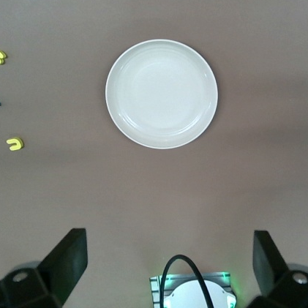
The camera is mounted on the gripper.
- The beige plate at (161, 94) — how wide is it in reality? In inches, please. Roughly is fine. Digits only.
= 8
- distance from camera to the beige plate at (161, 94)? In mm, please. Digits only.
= 522
